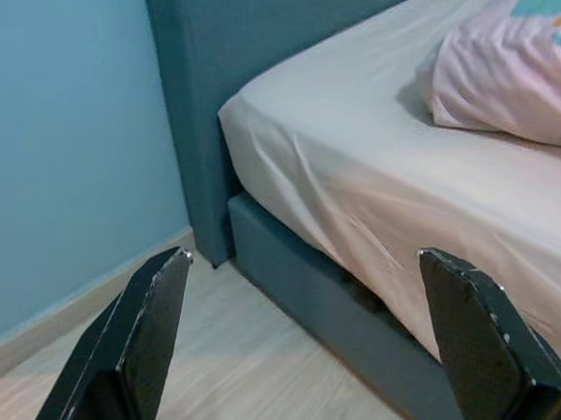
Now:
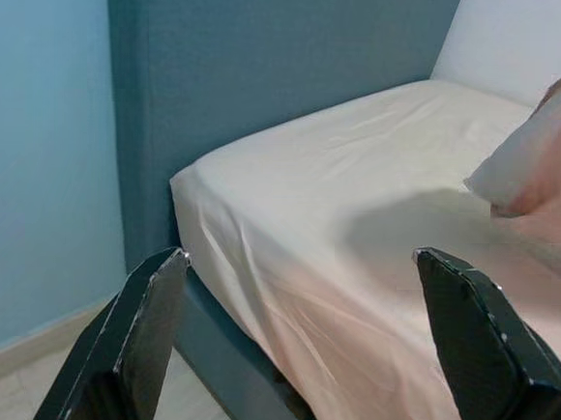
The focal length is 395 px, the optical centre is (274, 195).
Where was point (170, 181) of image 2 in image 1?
[218, 112]
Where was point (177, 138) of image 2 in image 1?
[220, 67]
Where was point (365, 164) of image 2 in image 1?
[405, 69]
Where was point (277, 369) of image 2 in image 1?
[343, 268]
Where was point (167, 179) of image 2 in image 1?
[216, 110]
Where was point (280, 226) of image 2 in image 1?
[331, 133]
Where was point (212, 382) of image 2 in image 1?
[280, 296]
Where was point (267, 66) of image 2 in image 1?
out of view
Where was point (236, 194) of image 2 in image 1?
[284, 112]
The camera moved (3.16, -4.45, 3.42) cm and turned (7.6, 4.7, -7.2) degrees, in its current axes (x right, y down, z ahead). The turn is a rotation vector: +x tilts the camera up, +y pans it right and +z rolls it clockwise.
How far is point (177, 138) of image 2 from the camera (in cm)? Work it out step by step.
Same point in image 1: (220, 67)
Lens distortion: small
With the camera's turn undone = (220, 67) rotated by (-7.6, -4.7, 7.2) degrees = (202, 114)
Disparity in x = 202 - 177 = 25 px
Pixels from centre = 202 - 274 = -72 px
Depth = (focal length × move right - pixels from centre × move ahead) / disparity = (395 × 3.16 - (-72) × 3.42) / 25 = (1248.2 - (-246.24)) / 25 = 1494.44 / 25 = 59.8 cm
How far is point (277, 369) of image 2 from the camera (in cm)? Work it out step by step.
Same point in image 1: (343, 268)
Lens distortion: small
With the camera's turn undone = (343, 268) rotated by (-7.6, -4.7, 7.2) degrees = (299, 329)
Disparity in y = 329 - 369 = -40 px
Pixels from centre = 329 - 195 = 134 px
Depth = (focal length × move down - pixels from centre × move ahead) / disparity = (395 × (-4.45) - 134 × 3.42) / (-40) = (-1757.75 - 458.28) / (-40) = -2216.03 / (-40) = 55.4 cm
